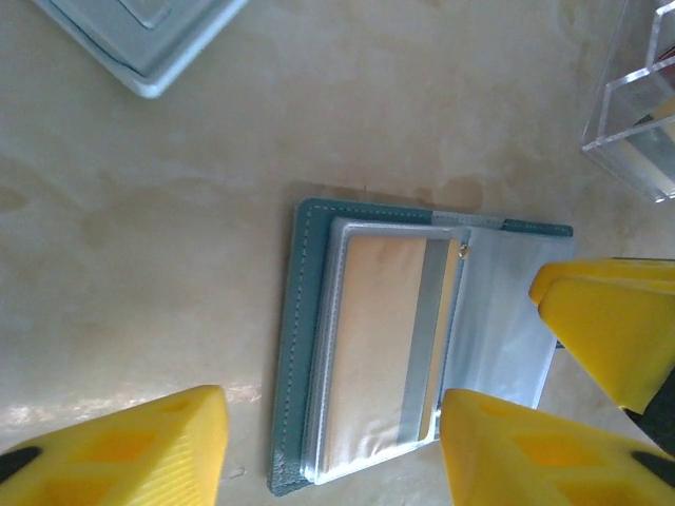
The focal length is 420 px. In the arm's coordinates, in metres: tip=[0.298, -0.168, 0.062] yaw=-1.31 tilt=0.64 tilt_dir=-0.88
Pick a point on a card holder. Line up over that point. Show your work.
Card holder: pixel (287, 359)
Spot straight below the gripper: (248, 337)
Offset right in the picture ≈ 0.011 m
Offset up in the picture ≈ -0.008 m
Picture right, in the arm's axes = (cos(yaw), sin(yaw)) = (cos(-1.31), sin(-1.31)) = (0.258, -0.966)
Picture up, in the arm's axes = (-sin(yaw), cos(yaw)) = (0.966, 0.258)
Move = offset right × picture right + offset up × picture up = 0.011 × (0.258, -0.966) + (-0.008) × (0.966, 0.258) = (-0.005, -0.013) m
New position = tip + move = (0.298, -0.168) + (-0.005, -0.013) = (0.293, -0.181) m
Distance to move = √((-0.005)² + (-0.013)²) = 0.014 m
Lined up to begin with (within 0.02 m)? 0.014 < 0.02, so yes
